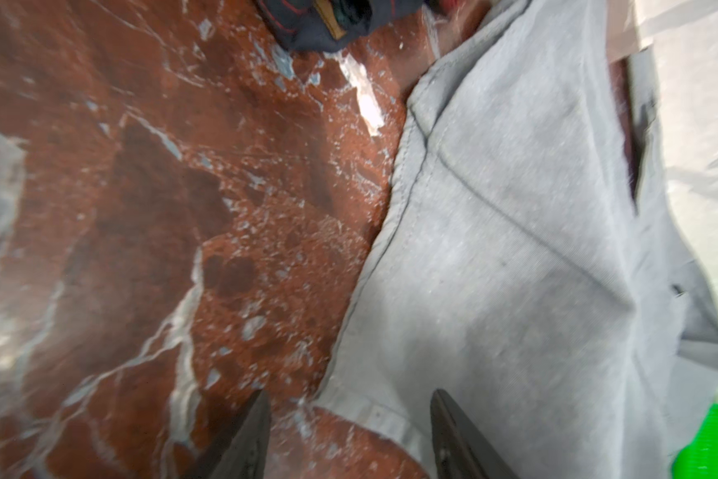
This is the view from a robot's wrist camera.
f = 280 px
what correction lines the end effector up with the dark folded garment at (318, 21)? horizontal and vertical
Round it.
Answer: Left 1cm, then up 11cm.
If the end effector travels 10cm straight along where it's pointed, does it stop short of the dark folded garment at (318, 21)? Answer yes or no.
Answer: No.
